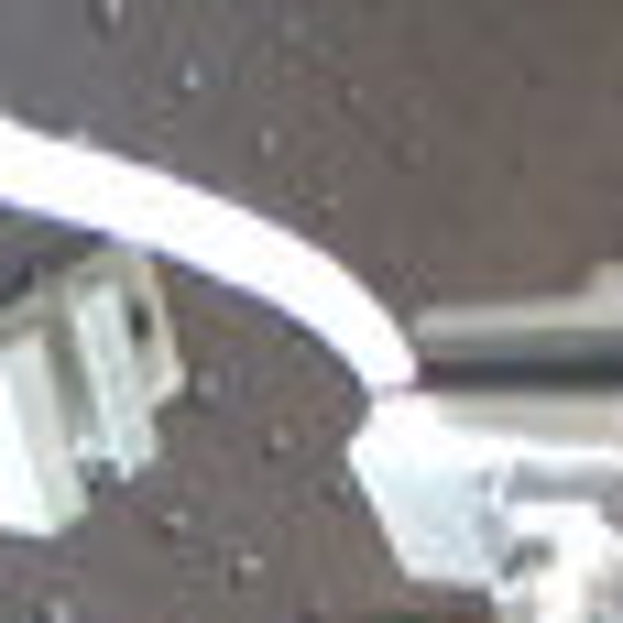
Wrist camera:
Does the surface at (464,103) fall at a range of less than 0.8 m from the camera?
Yep.
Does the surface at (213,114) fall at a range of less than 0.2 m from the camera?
Nope.
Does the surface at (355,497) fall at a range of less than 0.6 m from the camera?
Yep.
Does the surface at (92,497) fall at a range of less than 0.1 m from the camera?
Nope.
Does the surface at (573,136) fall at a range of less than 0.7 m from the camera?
Yep.
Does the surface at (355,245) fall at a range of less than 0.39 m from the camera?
Yep.
